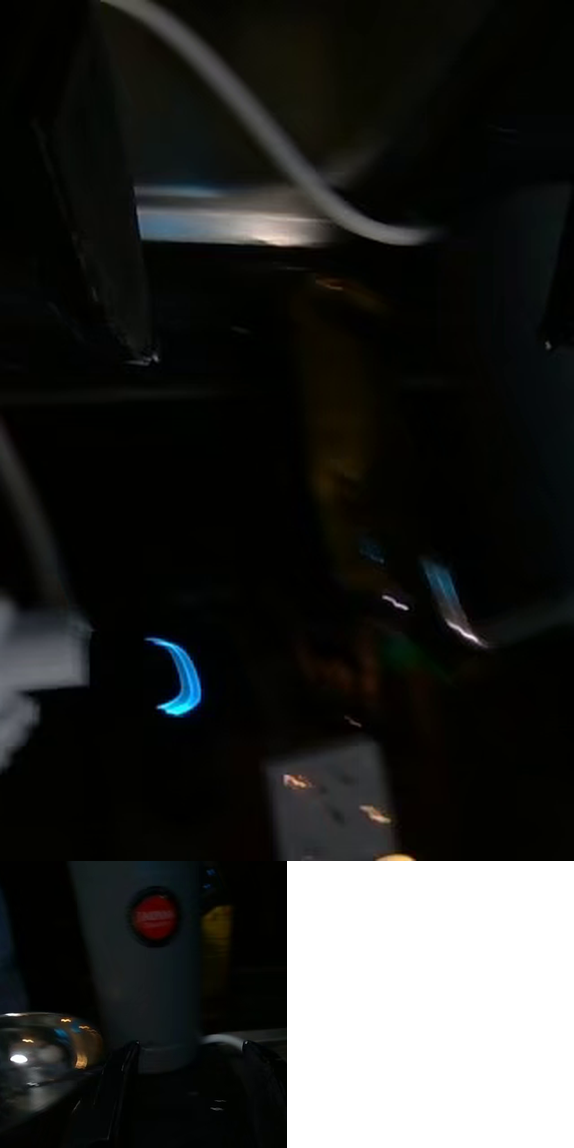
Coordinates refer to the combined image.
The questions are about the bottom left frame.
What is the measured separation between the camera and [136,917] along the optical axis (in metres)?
0.24

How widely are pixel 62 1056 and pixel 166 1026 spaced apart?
0.335 ft

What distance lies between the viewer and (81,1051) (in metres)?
0.25

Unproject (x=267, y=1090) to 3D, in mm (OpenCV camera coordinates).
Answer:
(36, 25, 80)

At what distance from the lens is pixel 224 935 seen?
410 millimetres

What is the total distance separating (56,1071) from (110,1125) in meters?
0.19

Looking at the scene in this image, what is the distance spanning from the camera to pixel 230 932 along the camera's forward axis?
40.9cm

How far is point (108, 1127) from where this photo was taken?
0.217ft

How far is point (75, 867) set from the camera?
257mm

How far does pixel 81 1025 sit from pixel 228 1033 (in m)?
0.23

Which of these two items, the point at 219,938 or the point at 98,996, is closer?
the point at 98,996

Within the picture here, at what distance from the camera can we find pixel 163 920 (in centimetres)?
24.8

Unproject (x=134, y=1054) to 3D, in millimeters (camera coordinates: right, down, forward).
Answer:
(-3, 16, 96)

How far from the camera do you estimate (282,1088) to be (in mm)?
73

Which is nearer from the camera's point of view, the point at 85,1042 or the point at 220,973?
the point at 85,1042

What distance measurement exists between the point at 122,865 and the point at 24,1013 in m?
0.16

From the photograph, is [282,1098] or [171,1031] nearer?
[282,1098]

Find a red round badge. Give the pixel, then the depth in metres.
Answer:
(155,917), 0.246 metres
